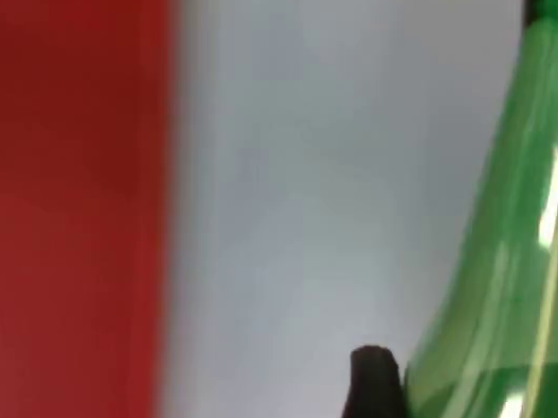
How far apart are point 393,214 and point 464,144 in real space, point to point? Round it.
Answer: 4 centimeters.
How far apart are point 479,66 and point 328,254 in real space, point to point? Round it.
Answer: 9 centimeters.
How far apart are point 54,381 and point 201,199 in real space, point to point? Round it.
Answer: 10 centimeters.
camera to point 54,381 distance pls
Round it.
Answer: 27 centimeters.
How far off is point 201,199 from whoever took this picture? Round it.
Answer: 26 centimeters.
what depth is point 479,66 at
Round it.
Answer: 24 centimeters.
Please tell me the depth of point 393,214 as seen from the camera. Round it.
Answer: 25 centimeters.
